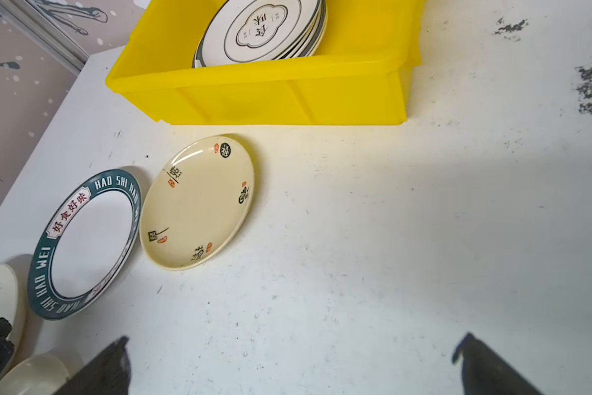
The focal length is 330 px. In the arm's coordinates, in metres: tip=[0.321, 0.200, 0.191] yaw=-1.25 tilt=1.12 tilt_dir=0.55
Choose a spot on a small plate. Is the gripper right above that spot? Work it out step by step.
Small plate: pixel (200, 206)
Spot straight below the gripper: (401, 388)
Error right in the image ≈ -0.194 m
Error up in the image ≈ 0.170 m
Image right, in the arm's axes = (cos(yaw), sin(yaw)) = (cos(-1.25), sin(-1.25)) = (0.315, -0.949)
Image up, in the arm's axes = (-sin(yaw), cos(yaw)) = (0.949, 0.315)
Move = error right × image right + error up × image up = -0.194 × (0.315, -0.949) + 0.170 × (0.949, 0.315) = (0.100, 0.238) m
Goal = tip + move = (0.321, 0.200) + (0.100, 0.238) = (0.421, 0.438) m
Distance to move = √(0.100² + 0.238²) = 0.258 m
Lined up (within 0.02 m)? 0.258 ≥ 0.02, so no
